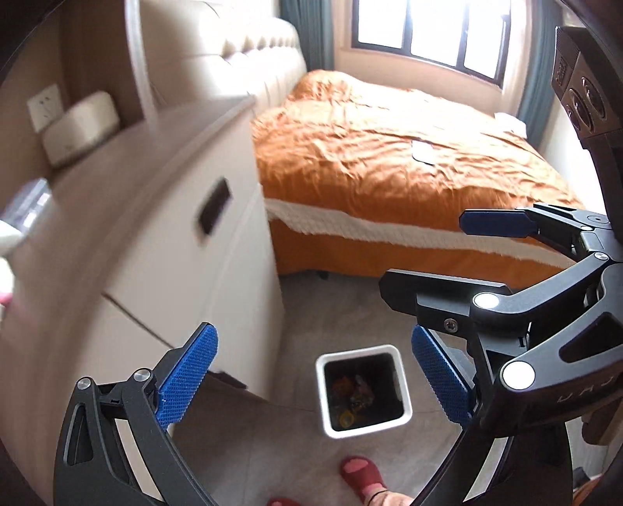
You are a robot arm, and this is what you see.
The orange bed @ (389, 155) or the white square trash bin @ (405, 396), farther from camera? the orange bed
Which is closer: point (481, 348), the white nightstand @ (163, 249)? point (481, 348)
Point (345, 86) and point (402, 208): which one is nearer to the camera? point (402, 208)
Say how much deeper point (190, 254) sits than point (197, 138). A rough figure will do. 4 cm
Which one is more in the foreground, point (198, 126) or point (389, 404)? point (198, 126)
